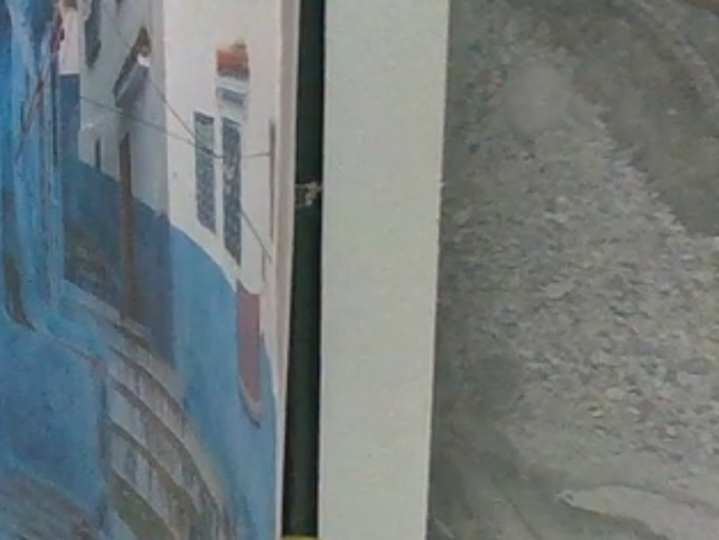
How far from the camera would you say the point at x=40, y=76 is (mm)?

238

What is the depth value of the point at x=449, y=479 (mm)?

188

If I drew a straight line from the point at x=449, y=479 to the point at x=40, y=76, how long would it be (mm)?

151

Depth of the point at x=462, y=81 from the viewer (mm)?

169

